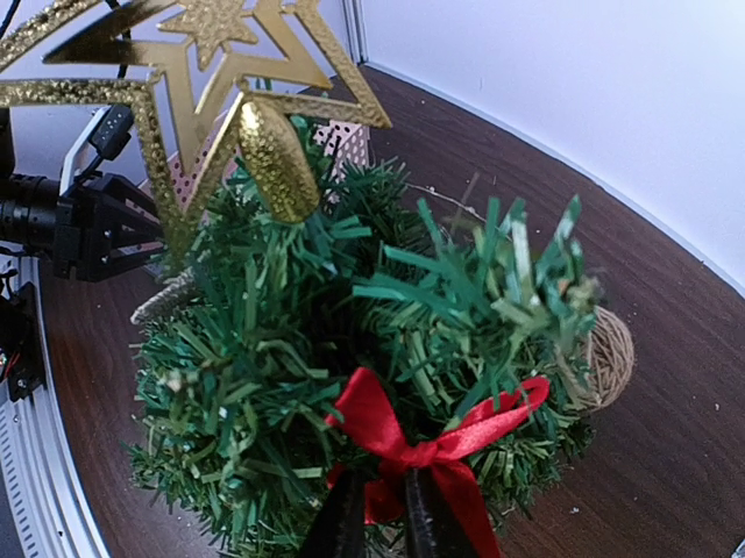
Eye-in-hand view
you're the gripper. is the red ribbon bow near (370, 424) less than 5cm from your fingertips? yes
